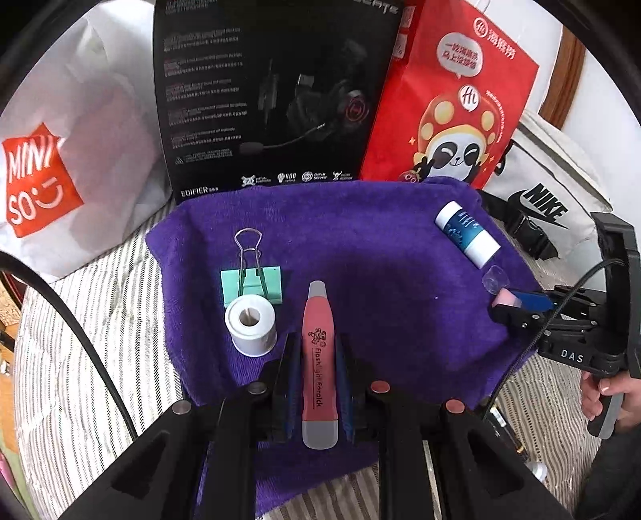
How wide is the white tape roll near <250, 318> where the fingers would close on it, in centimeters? 2.7 cm.
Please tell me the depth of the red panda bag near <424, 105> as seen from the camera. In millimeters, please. 188 mm.
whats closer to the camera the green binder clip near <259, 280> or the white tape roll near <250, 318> The white tape roll.
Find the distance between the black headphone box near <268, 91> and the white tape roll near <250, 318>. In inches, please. 7.2 in.
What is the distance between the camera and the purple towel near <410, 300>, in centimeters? 19.1 cm.
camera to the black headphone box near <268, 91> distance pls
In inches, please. 6.3 in.
